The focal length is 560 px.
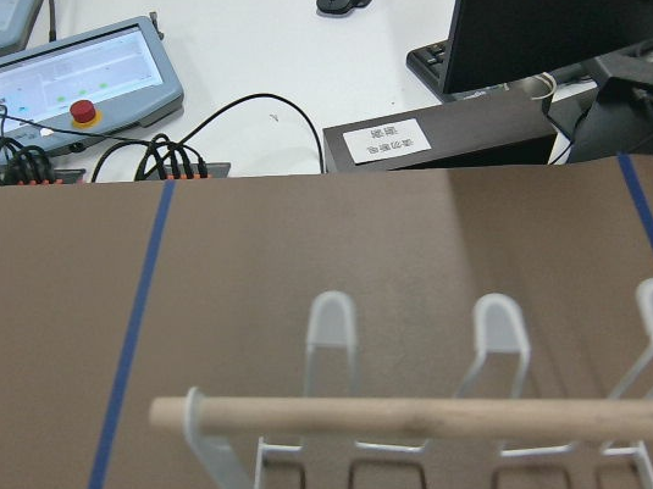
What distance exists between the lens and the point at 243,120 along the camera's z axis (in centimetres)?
72.0

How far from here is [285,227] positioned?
0.47 m

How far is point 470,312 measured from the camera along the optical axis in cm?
41.5

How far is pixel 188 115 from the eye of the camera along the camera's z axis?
0.73 metres

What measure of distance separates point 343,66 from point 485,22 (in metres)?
0.34

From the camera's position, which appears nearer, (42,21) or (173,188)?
(173,188)

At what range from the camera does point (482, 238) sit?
455 millimetres

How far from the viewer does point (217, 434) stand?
0.652 feet

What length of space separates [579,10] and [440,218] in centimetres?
21.7

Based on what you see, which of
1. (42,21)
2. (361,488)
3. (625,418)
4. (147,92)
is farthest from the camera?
(42,21)

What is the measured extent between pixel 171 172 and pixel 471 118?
0.33 meters

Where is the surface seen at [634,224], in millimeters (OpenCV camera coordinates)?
(244, -16, 454)

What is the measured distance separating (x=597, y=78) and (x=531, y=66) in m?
0.17

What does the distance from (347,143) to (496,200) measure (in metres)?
0.17

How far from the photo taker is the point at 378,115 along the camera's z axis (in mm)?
713

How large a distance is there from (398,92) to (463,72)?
9.66 inches

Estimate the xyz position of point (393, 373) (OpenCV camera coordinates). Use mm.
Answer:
(46, 88, 388)

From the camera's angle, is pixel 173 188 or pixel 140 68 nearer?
pixel 173 188

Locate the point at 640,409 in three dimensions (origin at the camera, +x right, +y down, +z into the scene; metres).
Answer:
(0.105, 0.055, 0.192)

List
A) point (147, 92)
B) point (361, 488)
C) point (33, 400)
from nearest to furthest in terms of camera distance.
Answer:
point (361, 488)
point (33, 400)
point (147, 92)

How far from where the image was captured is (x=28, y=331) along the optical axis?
42.4 cm

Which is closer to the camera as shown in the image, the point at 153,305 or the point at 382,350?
the point at 382,350

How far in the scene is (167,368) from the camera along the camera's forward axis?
400 mm
